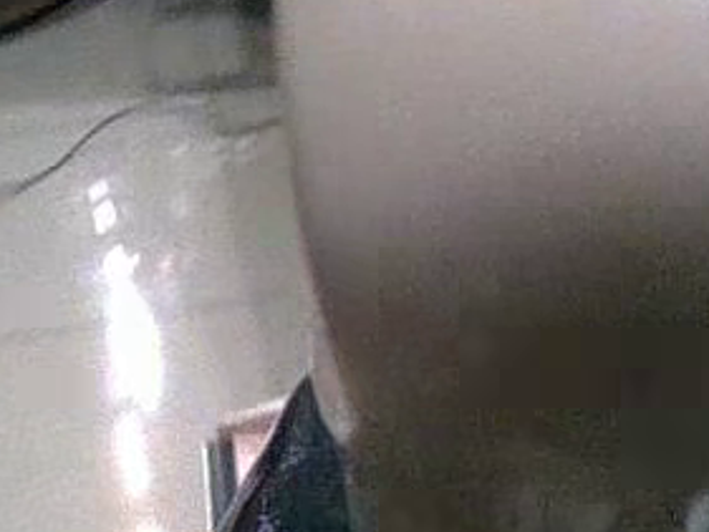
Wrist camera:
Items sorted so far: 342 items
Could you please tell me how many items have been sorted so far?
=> So far, 342 items have been sorted.
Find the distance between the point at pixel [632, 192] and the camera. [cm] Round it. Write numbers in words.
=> Five centimetres.
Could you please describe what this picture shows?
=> A blurry close-up of a large, smooth, greyish-beige surface fills the right side, with a pale, shiny surface reflecting bright light on the left and a dark, pointed shape near the bottom.
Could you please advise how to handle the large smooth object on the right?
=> Approach slowly and touch it gently
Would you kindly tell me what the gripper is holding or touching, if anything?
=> Can't tell from this view
